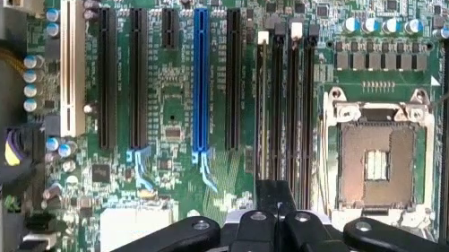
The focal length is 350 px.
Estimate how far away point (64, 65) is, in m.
0.216
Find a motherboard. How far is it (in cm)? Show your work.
Position in the image: (196, 73)
Opposite edges: (25, 107), (445, 70)
Size in pixels = sqrt((445 - 25)**2 + (107 - 70)**2) = 422 px
Real size ~ 27.4 cm
Depth = focal length * real size / size in pixels = 350 * 27.4 / 422 = 22.7 cm
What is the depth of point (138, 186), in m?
0.233
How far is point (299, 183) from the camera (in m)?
0.232
